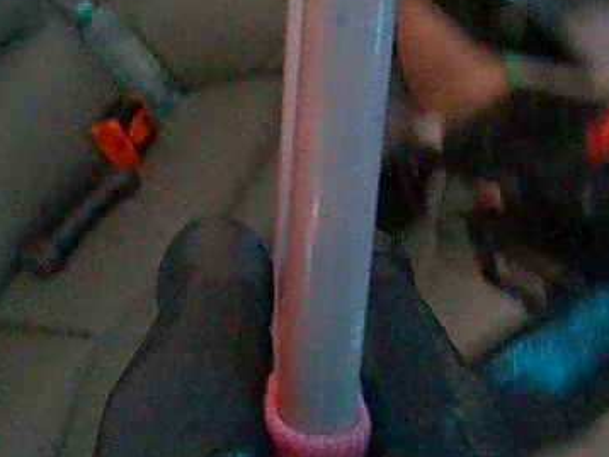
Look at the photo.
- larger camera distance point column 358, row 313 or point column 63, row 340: point column 63, row 340
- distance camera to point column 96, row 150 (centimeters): 106
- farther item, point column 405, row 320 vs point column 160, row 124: point column 160, row 124
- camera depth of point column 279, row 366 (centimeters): 6
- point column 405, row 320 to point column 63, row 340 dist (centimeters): 79
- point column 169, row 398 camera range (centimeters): 6
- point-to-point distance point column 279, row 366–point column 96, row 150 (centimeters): 106
